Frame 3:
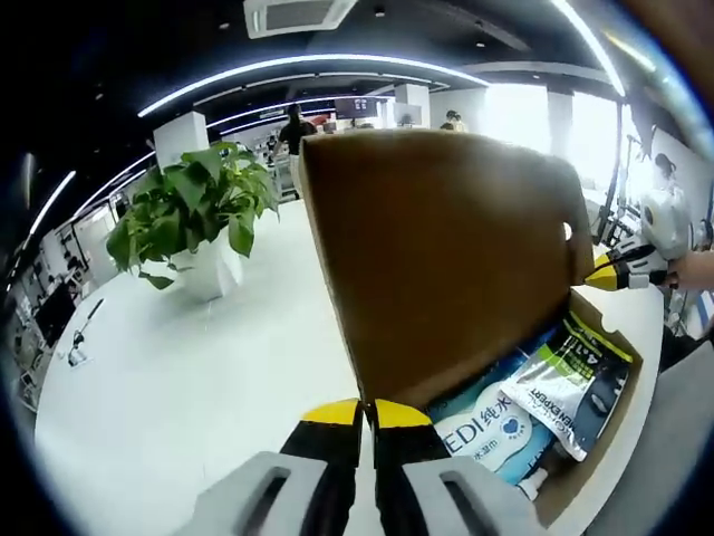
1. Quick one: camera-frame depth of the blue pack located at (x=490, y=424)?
Approximately 16.6cm.
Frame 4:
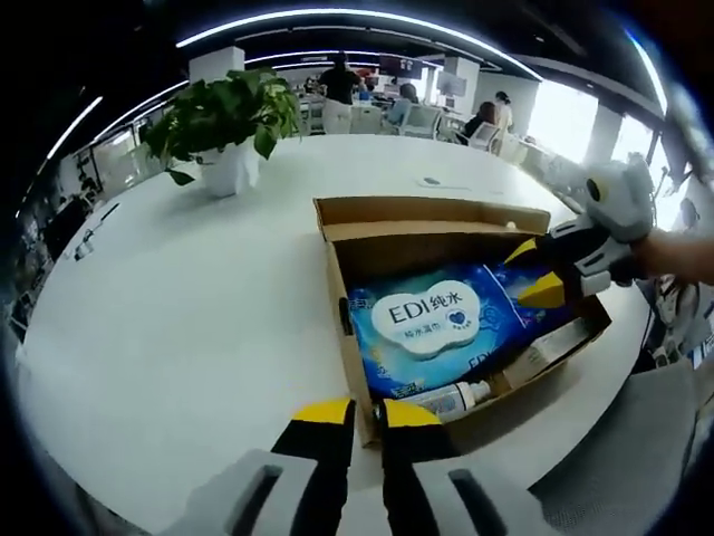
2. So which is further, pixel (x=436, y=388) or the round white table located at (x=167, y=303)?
Farther: the round white table located at (x=167, y=303)
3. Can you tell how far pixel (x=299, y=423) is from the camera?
Somewhere near 7.7cm.
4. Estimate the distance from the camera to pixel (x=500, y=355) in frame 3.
It's about 20.0cm away.
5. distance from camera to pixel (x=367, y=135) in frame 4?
Close to 86.1cm.
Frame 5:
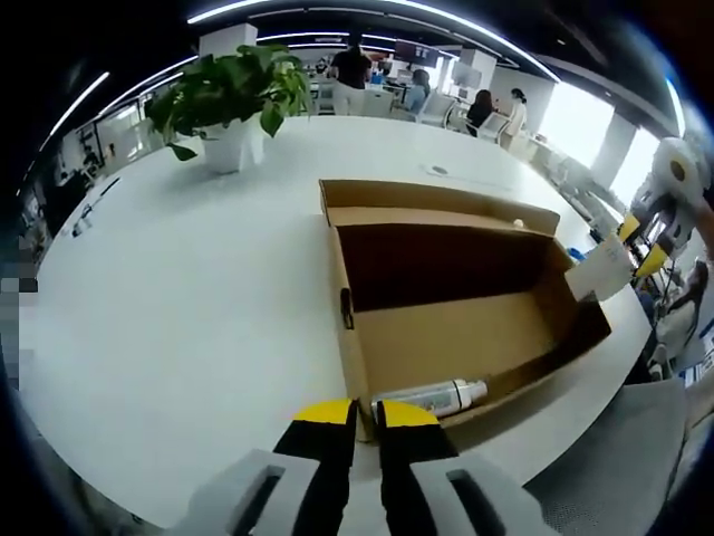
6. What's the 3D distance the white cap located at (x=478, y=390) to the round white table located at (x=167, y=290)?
Straight line: 36.7cm.
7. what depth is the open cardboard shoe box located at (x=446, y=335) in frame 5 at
Roughly 23.5cm from the viewpoint.
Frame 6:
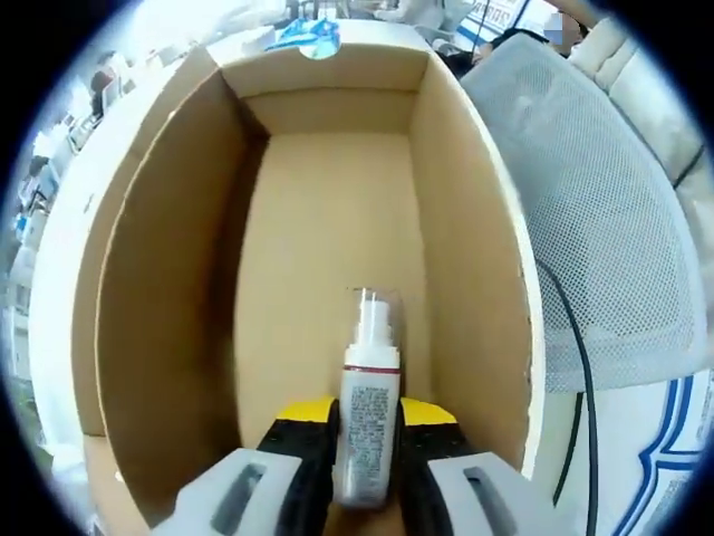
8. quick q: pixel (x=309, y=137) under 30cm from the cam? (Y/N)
Y
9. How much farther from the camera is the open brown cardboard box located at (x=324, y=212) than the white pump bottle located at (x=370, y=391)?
5.4cm farther.
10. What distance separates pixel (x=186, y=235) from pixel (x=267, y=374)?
Looks like 9.8cm.
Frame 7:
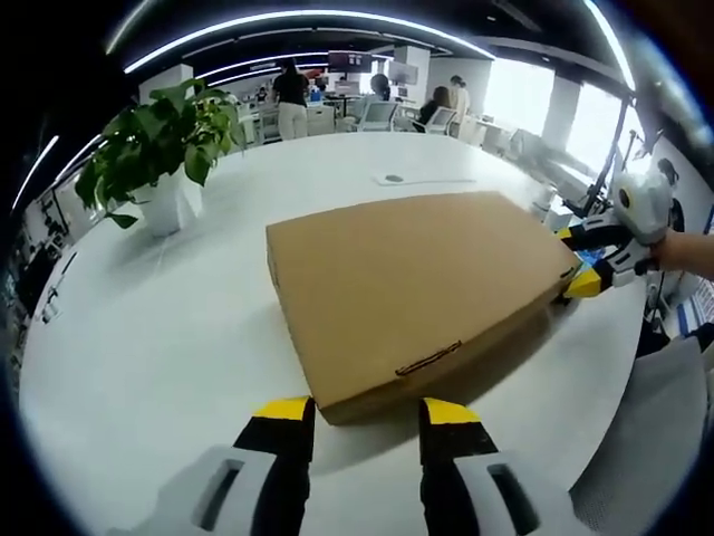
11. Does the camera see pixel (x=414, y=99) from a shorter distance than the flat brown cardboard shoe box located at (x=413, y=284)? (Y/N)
N
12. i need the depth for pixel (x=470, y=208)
Its depth is about 22.3cm.
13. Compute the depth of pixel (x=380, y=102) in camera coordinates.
192.2cm from the camera.
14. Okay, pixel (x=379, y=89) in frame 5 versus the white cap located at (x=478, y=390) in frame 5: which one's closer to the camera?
The white cap located at (x=478, y=390) in frame 5 is closer to the camera.
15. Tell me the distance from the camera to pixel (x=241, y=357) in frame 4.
The depth is 20.8cm.
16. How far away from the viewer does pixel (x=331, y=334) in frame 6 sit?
Approximately 13.8cm.
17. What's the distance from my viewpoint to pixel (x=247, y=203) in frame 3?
Maybe 36.8cm.
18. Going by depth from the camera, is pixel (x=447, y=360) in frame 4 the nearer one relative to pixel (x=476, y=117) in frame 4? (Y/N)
Y
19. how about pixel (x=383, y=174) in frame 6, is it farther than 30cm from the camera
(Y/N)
N
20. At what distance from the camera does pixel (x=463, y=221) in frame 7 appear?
Maybe 20.2cm.
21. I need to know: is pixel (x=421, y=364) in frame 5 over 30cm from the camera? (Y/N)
N
